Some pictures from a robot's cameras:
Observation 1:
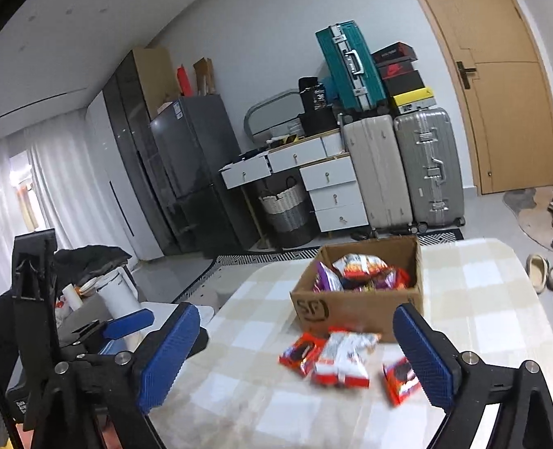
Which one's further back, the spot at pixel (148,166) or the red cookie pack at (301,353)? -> Looks like the spot at pixel (148,166).
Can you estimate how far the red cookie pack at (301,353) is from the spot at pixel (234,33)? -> That's roughly 282 cm.
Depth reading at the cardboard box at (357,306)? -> I'd estimate 36 cm.
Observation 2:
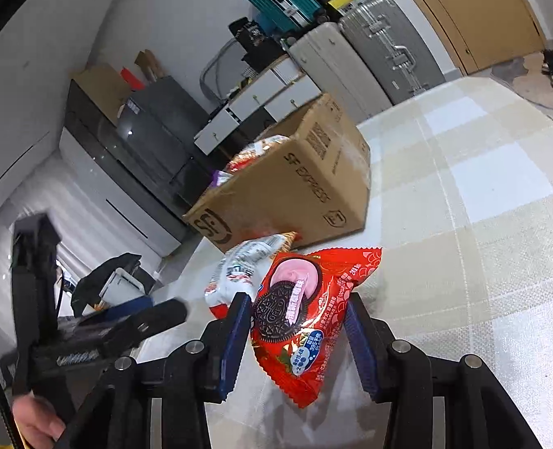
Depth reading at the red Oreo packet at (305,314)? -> Somewhere near 11 cm.
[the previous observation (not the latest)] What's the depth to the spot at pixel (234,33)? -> 204 cm.
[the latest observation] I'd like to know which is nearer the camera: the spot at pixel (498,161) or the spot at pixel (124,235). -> It looks like the spot at pixel (498,161) is nearer.
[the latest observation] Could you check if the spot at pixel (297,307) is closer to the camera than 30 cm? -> yes
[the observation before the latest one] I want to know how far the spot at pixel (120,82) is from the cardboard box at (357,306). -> Just about 350 cm.
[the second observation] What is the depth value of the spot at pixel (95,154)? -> Depth: 266 cm.
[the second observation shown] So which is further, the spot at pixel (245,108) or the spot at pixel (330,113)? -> The spot at pixel (245,108), I'd say.
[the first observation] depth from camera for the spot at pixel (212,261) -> Approximately 261 cm.
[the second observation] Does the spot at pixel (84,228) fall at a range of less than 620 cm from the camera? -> yes
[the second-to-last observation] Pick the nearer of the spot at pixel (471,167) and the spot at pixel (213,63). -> Pretty sure it's the spot at pixel (471,167).
